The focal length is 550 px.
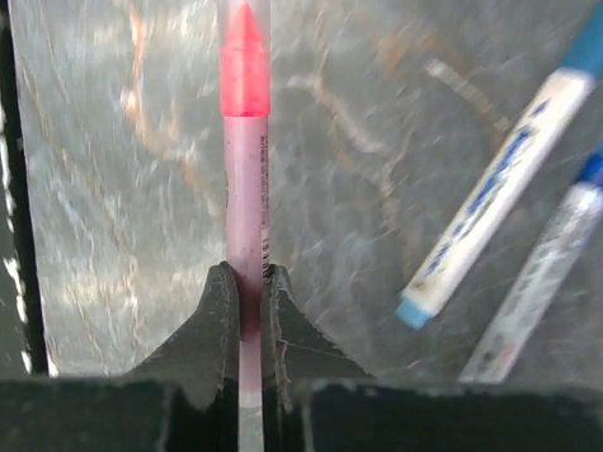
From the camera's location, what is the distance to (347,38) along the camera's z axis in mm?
184

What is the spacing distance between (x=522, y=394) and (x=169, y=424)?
2.3cm

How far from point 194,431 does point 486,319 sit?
165 millimetres

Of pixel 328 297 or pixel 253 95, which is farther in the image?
pixel 328 297

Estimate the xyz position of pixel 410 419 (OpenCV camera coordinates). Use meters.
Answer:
(0.006, 0.012, 0.034)

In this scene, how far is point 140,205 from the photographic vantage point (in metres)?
0.196

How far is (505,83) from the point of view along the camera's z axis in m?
0.182

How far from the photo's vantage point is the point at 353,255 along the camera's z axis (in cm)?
19.3

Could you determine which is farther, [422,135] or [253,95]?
[422,135]

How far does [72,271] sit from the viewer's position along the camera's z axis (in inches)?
7.90

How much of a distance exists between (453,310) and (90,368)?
5.34 inches

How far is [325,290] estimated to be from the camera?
0.195 metres

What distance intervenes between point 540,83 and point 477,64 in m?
0.020

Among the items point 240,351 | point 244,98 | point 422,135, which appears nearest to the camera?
point 240,351

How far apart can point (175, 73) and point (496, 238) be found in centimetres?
12.3

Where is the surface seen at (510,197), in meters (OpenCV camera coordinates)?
(0.065, -0.009, 0.178)

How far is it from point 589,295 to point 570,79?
71mm

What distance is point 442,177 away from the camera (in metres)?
0.187

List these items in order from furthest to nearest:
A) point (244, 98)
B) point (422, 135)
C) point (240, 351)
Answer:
point (422, 135) > point (244, 98) > point (240, 351)

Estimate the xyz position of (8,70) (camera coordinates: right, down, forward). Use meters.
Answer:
(-0.108, -0.057, 0.193)

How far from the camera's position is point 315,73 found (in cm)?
18.6

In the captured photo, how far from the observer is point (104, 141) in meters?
0.194

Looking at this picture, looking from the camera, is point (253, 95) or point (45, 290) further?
point (45, 290)
